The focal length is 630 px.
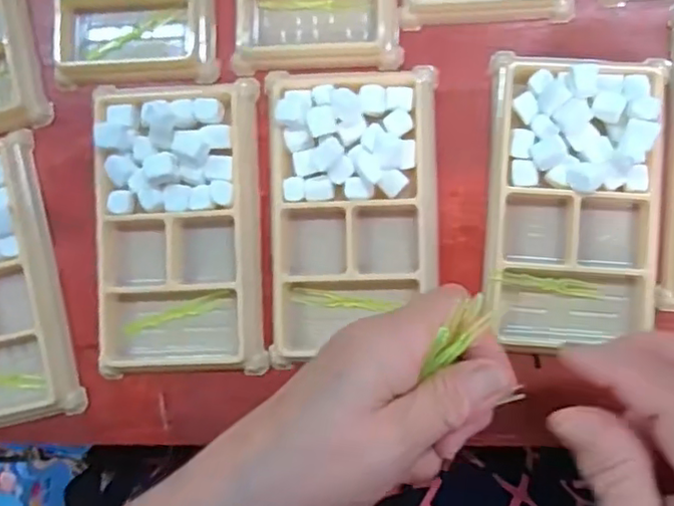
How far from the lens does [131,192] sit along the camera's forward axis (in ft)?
1.02

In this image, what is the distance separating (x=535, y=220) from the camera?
0.933ft

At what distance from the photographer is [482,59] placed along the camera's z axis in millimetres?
291

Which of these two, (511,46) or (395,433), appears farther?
(511,46)

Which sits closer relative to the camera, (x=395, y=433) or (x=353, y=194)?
(x=395, y=433)

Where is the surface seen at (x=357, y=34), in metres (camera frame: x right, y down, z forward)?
(0.011, -0.105, 0.301)

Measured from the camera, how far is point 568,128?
0.27 meters

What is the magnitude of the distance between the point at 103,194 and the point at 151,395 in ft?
0.33

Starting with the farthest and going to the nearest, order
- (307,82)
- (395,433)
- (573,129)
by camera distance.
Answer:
(307,82)
(573,129)
(395,433)

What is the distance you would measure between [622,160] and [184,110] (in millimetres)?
199

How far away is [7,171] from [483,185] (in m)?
0.23

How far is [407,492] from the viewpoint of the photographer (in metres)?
0.31

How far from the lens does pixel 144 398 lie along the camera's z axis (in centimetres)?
32.5

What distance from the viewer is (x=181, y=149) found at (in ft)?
0.96

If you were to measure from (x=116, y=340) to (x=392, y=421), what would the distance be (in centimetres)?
17.1

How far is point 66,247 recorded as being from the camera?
334 mm

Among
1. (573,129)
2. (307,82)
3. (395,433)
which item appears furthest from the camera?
(307,82)

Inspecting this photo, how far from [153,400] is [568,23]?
0.27 meters

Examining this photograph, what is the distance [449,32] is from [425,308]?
14.1 centimetres

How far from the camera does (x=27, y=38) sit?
0.33 metres

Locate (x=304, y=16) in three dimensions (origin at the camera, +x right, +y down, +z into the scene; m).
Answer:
(-0.014, -0.113, 0.304)

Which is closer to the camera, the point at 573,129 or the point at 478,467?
the point at 573,129

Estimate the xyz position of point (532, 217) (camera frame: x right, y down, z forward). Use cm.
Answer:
(9.2, -1.7, 28.4)
